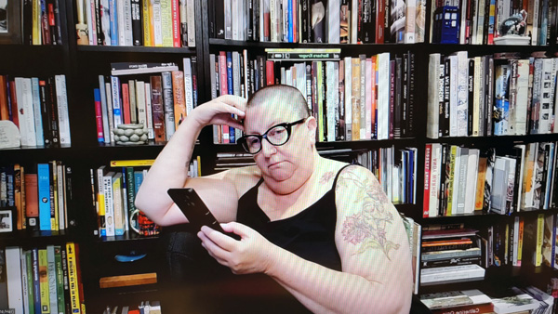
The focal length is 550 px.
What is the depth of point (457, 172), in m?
1.485
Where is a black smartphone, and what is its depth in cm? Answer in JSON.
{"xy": [195, 209], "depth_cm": 98.9}
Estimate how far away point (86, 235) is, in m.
1.328
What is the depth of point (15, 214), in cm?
129.7
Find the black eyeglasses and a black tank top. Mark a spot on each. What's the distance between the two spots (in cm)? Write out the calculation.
Black eyeglasses: pixel (271, 137), depth: about 108.7 cm
Black tank top: pixel (298, 227), depth: about 110.3 cm
Gap across the image: about 18.8 cm
Depth gap = 110.3 - 108.7 = 1.6 cm
Total distance = sqrt(gap across the image^2 + depth gap^2) = sqrt(18.8^2 + 1.6^2) = 18.9 cm
